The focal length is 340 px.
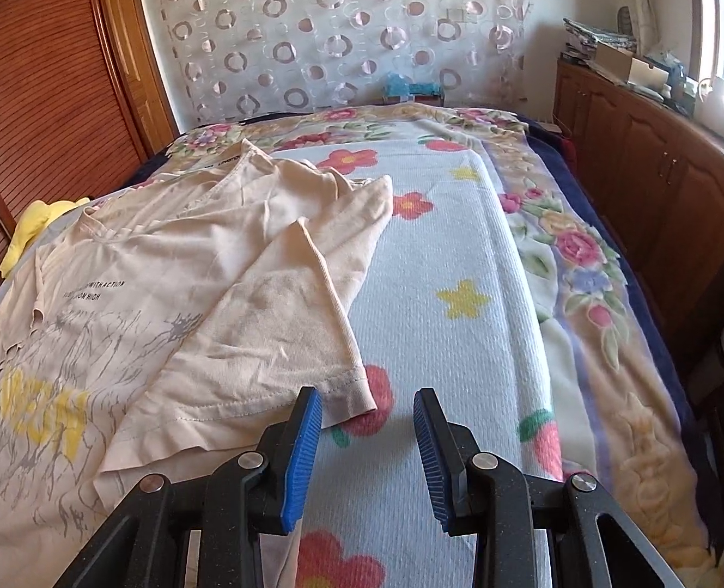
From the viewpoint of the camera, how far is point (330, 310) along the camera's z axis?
156mm

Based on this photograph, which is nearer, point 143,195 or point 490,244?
point 490,244

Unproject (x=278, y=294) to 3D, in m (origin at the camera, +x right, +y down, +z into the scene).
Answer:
(-0.043, 0.000, 0.168)

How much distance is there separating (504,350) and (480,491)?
3.15 inches

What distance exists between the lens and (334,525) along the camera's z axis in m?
0.096

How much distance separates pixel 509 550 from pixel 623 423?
1.543ft

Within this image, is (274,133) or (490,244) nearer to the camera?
(490,244)

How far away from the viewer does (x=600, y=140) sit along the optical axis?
1100mm

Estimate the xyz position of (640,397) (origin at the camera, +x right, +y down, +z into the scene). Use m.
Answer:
(0.415, 0.147, 0.353)

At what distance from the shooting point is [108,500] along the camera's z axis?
0.095 meters

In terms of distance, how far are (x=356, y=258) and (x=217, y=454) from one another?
4.70 inches

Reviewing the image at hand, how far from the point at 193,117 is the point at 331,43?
1050mm

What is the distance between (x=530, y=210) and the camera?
0.661 meters

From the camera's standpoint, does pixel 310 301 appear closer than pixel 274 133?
Yes

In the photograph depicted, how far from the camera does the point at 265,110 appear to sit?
1.816 metres

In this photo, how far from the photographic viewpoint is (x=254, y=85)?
5.555 feet

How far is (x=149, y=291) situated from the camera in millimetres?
190

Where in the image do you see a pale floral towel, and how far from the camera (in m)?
(440, 292), 0.160 m
